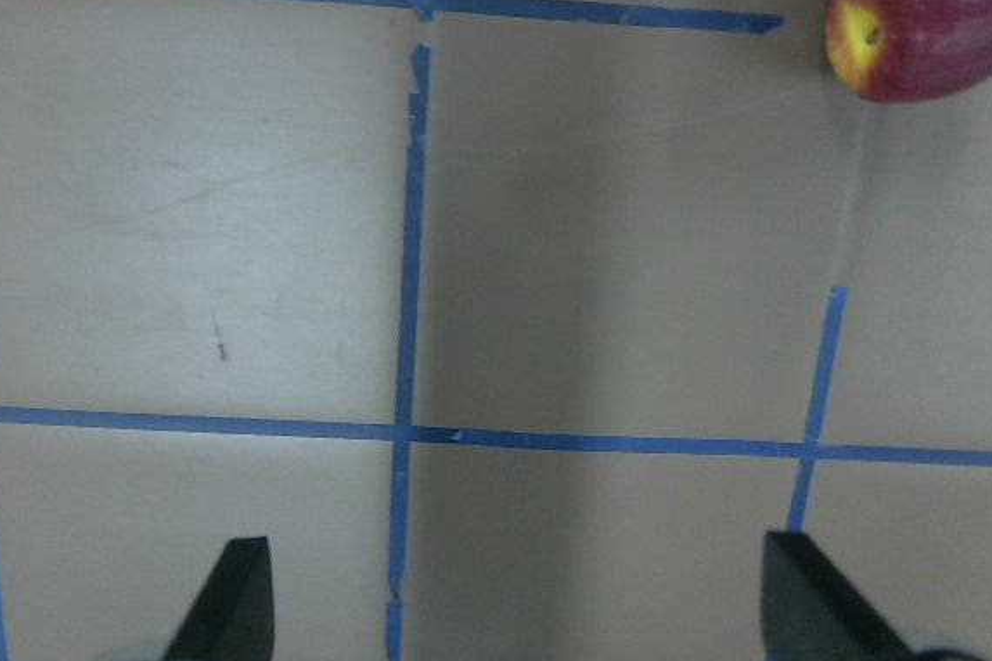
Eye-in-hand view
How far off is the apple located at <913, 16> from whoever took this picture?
35.5 cm
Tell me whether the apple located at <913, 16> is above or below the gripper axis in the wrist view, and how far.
up by 14.4 cm
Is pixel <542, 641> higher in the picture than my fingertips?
no
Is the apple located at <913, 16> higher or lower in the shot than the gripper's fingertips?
higher
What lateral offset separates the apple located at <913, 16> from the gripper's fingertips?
right by 19.2 cm
